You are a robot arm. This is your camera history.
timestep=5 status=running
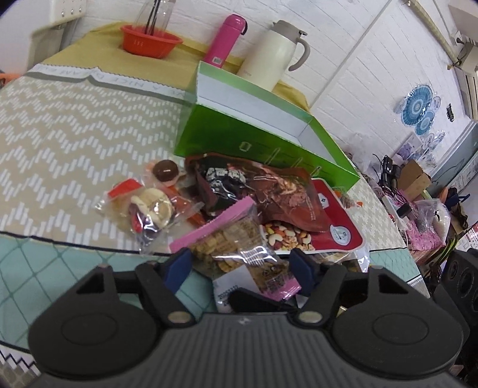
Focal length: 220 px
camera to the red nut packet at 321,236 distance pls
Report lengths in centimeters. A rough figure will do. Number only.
21

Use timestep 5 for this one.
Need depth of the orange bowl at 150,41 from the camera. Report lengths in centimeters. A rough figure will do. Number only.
40

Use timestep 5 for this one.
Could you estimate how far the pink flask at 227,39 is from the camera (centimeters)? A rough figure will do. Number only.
53

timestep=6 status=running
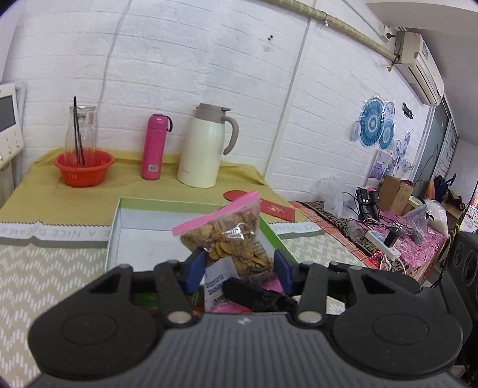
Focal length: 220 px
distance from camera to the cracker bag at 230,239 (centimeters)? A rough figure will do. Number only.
16

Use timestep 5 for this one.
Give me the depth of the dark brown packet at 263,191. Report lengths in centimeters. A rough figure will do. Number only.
22

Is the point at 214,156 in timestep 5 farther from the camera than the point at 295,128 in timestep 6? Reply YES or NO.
NO

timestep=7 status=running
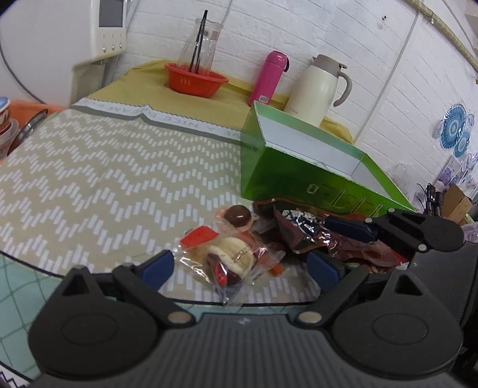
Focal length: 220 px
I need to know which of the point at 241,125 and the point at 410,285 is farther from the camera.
point at 241,125

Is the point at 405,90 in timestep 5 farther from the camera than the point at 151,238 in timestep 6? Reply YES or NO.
YES

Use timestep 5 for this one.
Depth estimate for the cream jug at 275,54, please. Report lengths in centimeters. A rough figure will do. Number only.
57

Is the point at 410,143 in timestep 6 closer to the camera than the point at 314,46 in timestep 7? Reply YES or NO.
NO

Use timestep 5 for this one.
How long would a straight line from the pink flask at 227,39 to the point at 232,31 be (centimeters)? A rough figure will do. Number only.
3

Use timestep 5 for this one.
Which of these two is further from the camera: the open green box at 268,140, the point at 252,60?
point at 252,60

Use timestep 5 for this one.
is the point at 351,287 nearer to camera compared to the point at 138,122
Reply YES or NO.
YES

